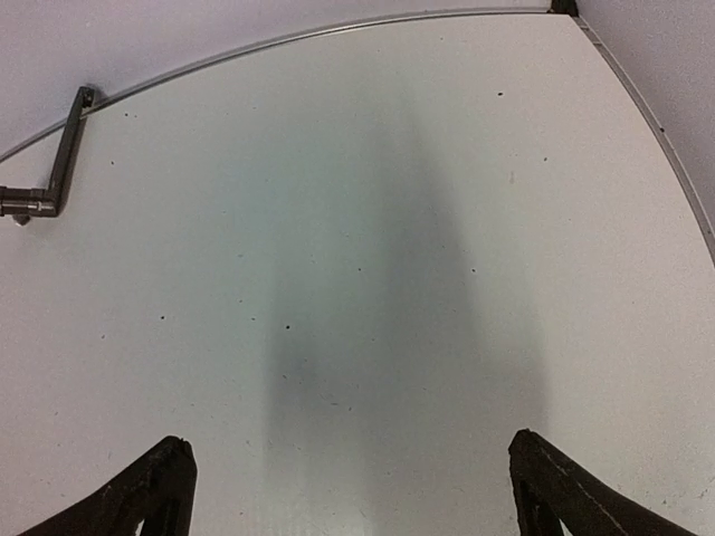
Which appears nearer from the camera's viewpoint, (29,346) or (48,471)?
(48,471)

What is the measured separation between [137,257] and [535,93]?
0.327m

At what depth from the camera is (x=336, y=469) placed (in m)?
0.182

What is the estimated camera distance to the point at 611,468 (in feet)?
0.502

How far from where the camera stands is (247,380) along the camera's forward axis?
0.209 meters

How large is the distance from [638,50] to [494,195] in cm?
21.8

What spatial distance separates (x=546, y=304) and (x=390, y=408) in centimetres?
10.3

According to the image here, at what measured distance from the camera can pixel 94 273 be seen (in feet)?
0.858

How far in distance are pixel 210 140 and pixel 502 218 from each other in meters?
0.230

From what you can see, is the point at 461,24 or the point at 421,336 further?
the point at 461,24

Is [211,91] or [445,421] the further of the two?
[211,91]

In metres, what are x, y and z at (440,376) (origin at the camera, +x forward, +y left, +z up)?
(0.191, -0.047, -0.056)

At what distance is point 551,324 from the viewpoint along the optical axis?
0.190 meters

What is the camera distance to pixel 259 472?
0.187 metres

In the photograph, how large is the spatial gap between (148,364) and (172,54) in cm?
34.3

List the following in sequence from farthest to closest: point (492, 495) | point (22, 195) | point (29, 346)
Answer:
1. point (22, 195)
2. point (29, 346)
3. point (492, 495)

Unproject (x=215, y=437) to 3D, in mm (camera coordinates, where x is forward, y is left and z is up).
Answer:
(198, 77, -97)

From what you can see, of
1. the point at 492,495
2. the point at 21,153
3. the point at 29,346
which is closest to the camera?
the point at 492,495

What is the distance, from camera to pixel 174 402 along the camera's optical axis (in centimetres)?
21.0

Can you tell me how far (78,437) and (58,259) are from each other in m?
0.160

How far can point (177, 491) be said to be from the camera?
8.3 cm

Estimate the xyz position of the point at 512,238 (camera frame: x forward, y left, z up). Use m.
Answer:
(0.213, -0.096, 0.018)

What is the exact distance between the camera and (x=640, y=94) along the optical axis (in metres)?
0.237
